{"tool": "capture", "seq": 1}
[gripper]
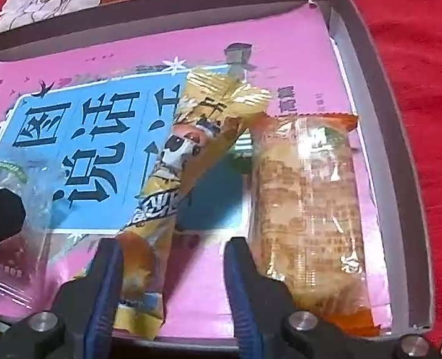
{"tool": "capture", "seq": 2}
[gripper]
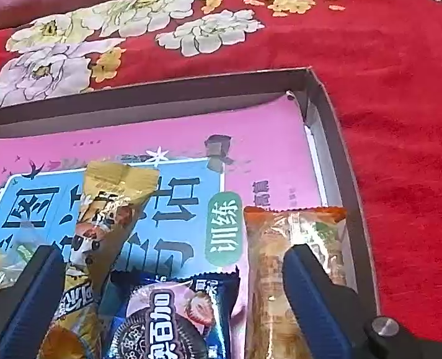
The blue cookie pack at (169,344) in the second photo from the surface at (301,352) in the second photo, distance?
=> 51 millimeters
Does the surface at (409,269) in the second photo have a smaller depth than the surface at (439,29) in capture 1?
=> Yes
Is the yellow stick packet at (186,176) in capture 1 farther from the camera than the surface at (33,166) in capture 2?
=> No
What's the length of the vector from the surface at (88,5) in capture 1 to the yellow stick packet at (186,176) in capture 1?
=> 253 millimeters
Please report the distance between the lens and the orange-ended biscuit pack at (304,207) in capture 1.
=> 136 millimeters
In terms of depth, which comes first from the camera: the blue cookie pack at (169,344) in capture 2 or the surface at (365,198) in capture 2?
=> The blue cookie pack at (169,344) in capture 2
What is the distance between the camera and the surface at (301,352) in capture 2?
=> 129 millimeters
